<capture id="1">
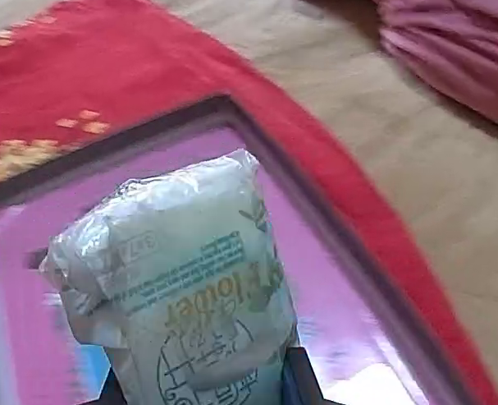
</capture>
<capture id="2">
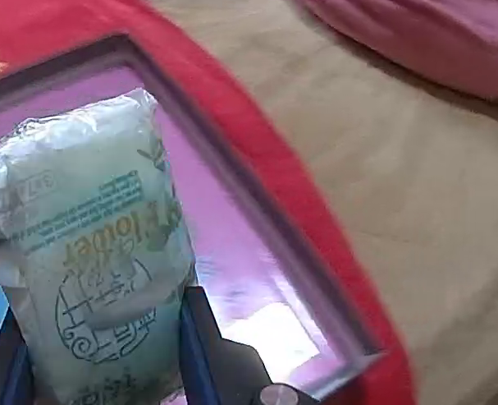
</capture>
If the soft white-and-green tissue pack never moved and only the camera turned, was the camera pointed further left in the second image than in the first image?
no
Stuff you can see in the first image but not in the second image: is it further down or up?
up
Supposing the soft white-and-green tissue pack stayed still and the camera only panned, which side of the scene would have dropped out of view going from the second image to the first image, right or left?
right
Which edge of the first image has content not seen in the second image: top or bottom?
top
